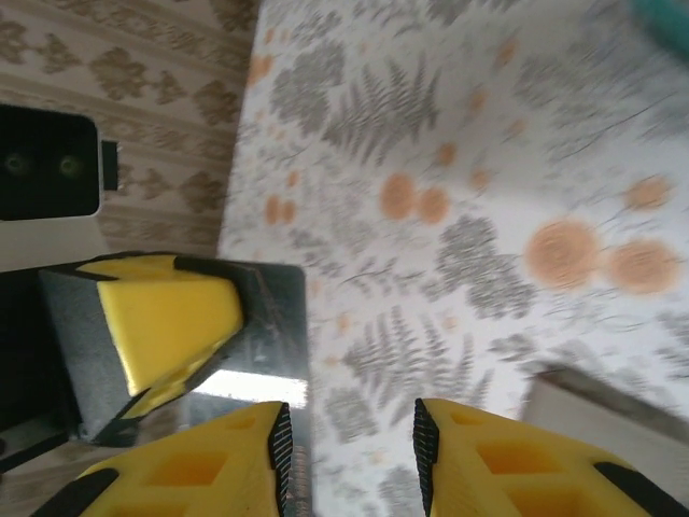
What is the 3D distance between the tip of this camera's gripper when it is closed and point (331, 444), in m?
0.347

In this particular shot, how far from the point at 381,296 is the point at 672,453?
0.218 metres

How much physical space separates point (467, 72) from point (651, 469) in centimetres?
26.8

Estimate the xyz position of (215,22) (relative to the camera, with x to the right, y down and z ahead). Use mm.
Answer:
(-196, -352, 621)

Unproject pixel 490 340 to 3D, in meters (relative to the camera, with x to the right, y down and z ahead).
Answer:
(0.096, 0.055, 0.282)

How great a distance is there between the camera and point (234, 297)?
128mm

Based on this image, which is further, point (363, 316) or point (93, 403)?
point (363, 316)

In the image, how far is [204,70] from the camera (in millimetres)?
629

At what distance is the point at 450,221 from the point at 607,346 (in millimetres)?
132

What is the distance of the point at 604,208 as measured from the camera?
0.758 feet

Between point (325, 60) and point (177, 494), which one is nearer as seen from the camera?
point (177, 494)

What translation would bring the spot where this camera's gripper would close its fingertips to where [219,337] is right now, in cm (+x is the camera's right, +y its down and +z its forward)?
(-4.0, -1.2, 3.3)

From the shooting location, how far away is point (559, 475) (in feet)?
0.195

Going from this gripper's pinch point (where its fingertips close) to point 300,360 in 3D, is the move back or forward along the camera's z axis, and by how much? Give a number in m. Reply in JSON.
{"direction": "forward", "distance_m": 0.032}

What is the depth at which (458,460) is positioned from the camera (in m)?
0.063

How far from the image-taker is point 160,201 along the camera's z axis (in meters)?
0.644

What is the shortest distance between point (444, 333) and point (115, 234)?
1.716ft

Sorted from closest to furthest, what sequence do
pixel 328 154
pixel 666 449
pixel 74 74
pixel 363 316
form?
pixel 666 449, pixel 363 316, pixel 328 154, pixel 74 74

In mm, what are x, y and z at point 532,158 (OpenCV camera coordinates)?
(117, -63, 266)

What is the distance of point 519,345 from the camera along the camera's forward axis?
0.870 ft

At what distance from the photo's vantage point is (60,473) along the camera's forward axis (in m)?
0.644

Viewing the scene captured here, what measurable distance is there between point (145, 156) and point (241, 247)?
0.661 feet

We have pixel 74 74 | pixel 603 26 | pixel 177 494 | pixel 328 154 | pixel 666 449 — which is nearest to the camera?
pixel 177 494

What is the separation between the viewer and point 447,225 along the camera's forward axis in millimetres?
315

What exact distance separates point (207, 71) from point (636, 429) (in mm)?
666

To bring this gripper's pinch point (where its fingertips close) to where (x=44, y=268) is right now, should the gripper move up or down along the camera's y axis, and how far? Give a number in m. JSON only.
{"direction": "up", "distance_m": 0.032}
